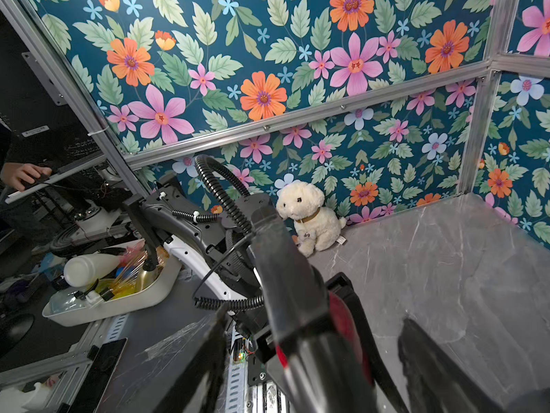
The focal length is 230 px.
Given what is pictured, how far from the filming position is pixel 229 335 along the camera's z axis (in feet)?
2.059

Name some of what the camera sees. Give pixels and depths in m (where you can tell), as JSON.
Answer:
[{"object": "white plush dog", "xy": [307, 214], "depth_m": 0.696}, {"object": "nozzle", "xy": [286, 286]}]

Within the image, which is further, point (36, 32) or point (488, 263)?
point (488, 263)

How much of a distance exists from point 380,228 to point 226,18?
0.683 meters

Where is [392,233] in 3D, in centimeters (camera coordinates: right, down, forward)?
(38.3, 8.3, 71.1)

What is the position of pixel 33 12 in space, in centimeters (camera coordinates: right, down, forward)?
(-45.4, -34.3, 50.1)

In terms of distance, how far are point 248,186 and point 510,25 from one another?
788 mm

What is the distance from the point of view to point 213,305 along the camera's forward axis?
26.5 cm

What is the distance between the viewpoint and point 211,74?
0.566m

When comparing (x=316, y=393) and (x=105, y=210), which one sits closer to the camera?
(x=316, y=393)

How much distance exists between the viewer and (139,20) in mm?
515

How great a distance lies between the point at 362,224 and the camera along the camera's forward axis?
30.94 inches

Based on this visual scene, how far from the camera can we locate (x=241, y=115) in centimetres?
61.6

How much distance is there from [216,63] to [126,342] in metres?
0.730

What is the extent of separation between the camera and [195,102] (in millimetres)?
596

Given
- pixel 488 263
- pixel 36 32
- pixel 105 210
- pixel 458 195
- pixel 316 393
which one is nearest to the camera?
pixel 316 393

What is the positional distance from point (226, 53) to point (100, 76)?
0.280m

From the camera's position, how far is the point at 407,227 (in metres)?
0.711
